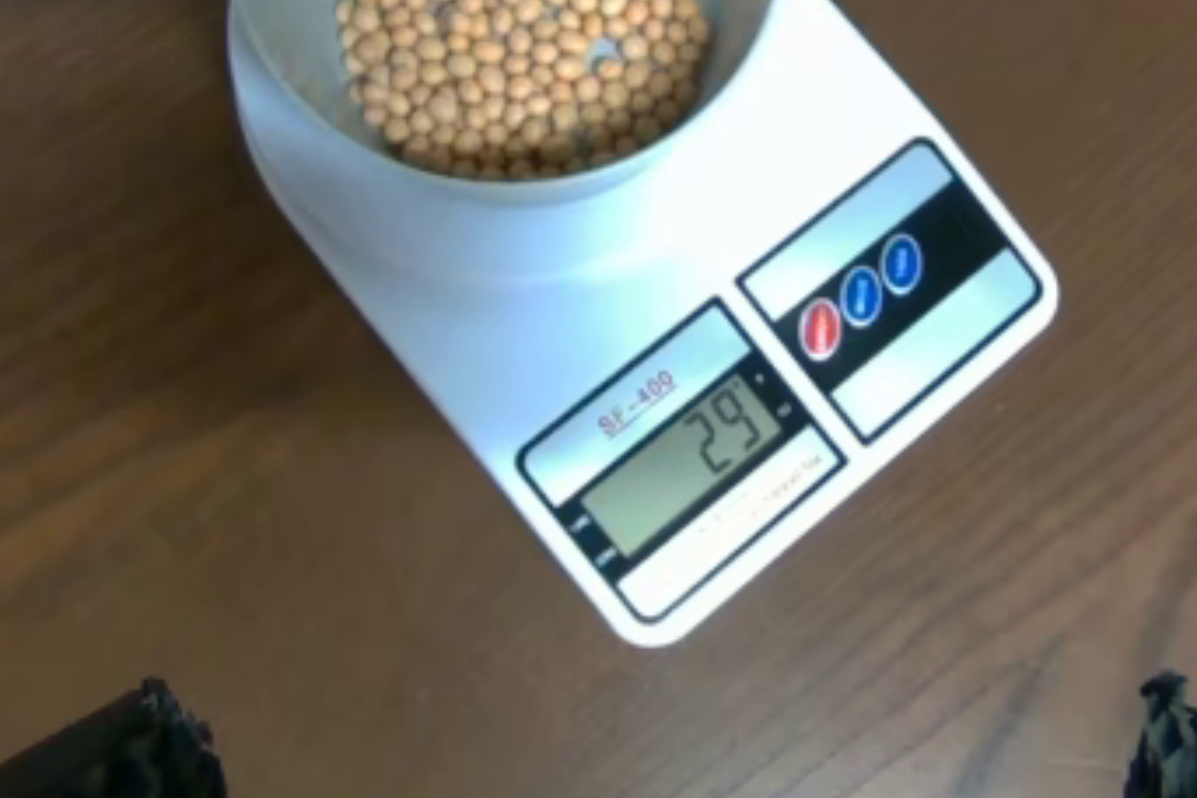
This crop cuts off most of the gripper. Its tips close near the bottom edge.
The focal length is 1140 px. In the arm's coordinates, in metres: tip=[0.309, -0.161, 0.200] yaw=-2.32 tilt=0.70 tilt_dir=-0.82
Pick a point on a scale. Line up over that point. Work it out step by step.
Scale: at (691, 327)
Spot straight below the gripper: (624, 685)
Offset right in the picture: about 0.015 m
Offset up in the picture: about 0.090 m
Picture right, in the arm's axes = (cos(yaw), sin(yaw)) = (cos(-2.32), sin(-2.32)) = (-0.681, -0.732)
Picture up, in the arm's axes = (-sin(yaw), cos(yaw)) = (0.732, -0.681)
Move = offset right * picture right + offset up * picture up = 0.015 * (-0.681, -0.732) + 0.090 * (0.732, -0.681) = (0.056, -0.072) m
Target = tip + move = (0.309, -0.161) + (0.056, -0.072) = (0.365, -0.233) m
Length of the move = sqrt(0.056^2 + (-0.072)^2) = 0.091 m
Lined up to begin with (within 0.02 m)? 0.091 >= 0.02, so no
